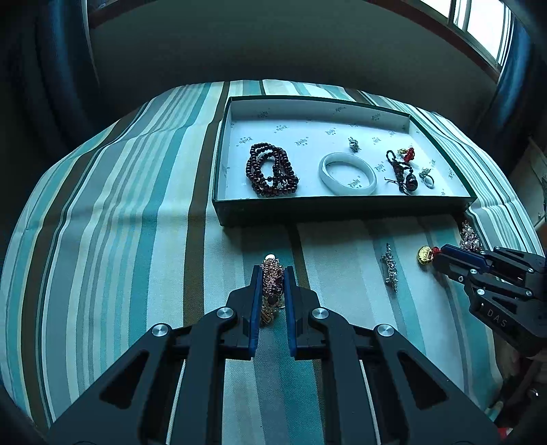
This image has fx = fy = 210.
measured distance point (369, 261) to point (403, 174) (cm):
15.4
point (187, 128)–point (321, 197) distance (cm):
24.3
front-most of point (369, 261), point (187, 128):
point (369, 261)
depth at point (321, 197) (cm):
16.0
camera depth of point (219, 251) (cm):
17.0
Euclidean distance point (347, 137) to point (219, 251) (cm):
23.8
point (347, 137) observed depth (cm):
27.9
